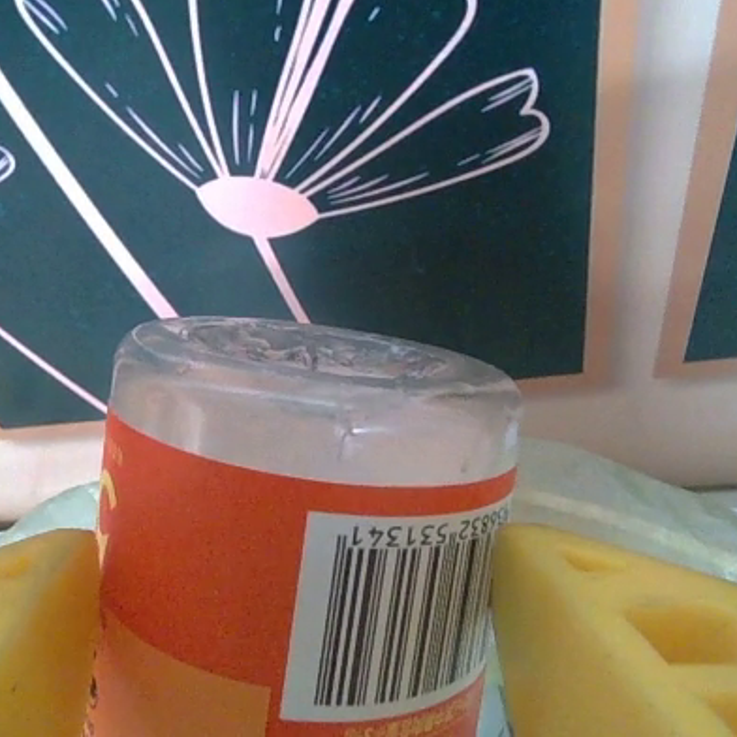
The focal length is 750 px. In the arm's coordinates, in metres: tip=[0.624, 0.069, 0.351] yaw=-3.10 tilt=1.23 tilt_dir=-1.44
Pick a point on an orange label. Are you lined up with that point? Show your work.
Orange label: at (215, 568)
Spot straight below the gripper: (296, 567)
Error right in the image ≈ -0.006 m
Error up in the image ≈ -0.005 m
Image right, in the arm's axes = (cos(yaw), sin(yaw)) = (cos(-3.10), sin(-3.10)) = (-0.999, -0.042)
Image up, in the arm's axes = (-sin(yaw), cos(yaw)) = (0.042, -0.999)
Move = error right × image right + error up × image up = -0.006 × (-0.999, -0.042) + (-0.005) × (0.042, -0.999) = (0.006, 0.005) m
Target = tip + move = (0.624, 0.069) + (0.006, 0.005) = (0.630, 0.074) m
Distance to move = √(0.006² + 0.005²) = 0.008 m
Lined up (within 0.02 m)? 0.008 < 0.02, so yes
